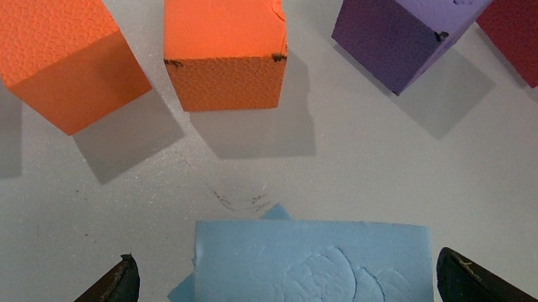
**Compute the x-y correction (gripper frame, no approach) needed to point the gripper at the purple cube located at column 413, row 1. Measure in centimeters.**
It's 7.5cm to the right and 5.4cm up in the gripper's frame.

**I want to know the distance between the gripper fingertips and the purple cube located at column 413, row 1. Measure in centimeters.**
The purple cube located at column 413, row 1 is 15.3cm away.

